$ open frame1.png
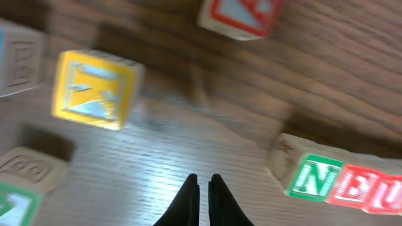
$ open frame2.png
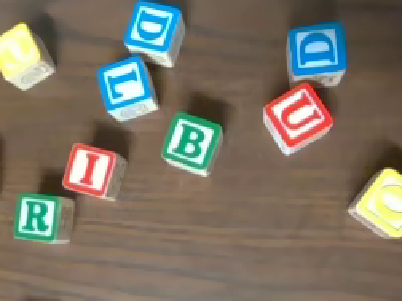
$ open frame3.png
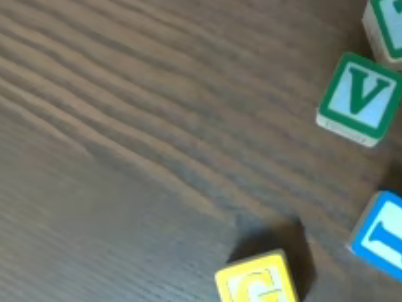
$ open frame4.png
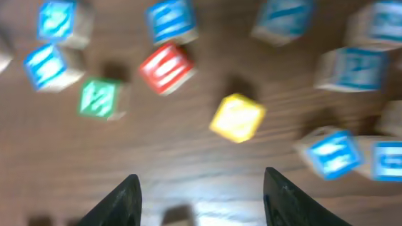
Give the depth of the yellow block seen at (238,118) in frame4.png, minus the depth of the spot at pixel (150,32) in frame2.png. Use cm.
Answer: -14.9
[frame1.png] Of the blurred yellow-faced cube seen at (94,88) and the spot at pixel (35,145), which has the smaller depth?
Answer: blurred yellow-faced cube seen at (94,88)
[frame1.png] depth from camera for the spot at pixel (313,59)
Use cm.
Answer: 13.1
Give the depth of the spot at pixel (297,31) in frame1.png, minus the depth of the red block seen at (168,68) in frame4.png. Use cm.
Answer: -6.5
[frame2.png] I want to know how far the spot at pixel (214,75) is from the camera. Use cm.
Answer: 35.8
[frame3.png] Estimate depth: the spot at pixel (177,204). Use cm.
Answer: 29.2
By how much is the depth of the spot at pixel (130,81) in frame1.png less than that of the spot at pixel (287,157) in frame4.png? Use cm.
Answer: 12.4
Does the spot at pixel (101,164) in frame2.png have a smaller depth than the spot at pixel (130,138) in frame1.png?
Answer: No.
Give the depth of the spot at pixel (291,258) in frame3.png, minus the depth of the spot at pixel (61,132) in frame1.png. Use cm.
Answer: 15.8
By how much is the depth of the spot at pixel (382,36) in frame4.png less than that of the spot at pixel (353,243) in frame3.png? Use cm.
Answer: 7.3
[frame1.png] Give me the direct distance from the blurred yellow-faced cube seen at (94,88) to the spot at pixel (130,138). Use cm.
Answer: 4.9
